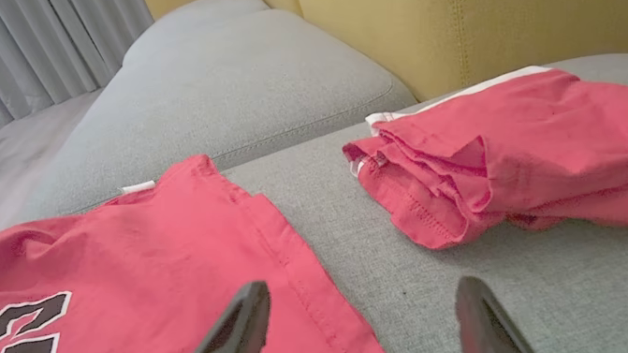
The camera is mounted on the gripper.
<question>Is it the case that point [499, 183] lies farther from the camera than point [126, 23]?
Options: Yes | No</question>
<answer>No</answer>
<question>Which is at less depth: point [172, 209] or point [54, 198]?
Options: point [172, 209] | point [54, 198]</question>
<answer>point [172, 209]</answer>
<question>How far does point [218, 179] lie from the point of view of this shot?
Options: 340 millimeters | 699 millimeters</question>
<answer>340 millimeters</answer>
<question>Which one is more distant from the lens: point [560, 246] or point [73, 288]?
Options: point [560, 246] | point [73, 288]</question>
<answer>point [73, 288]</answer>
<question>Could you tell me how far apart point [73, 288] and point [218, 179] really are?
Options: 76 millimeters | 116 millimeters | 274 millimeters | 179 millimeters</question>
<answer>116 millimeters</answer>
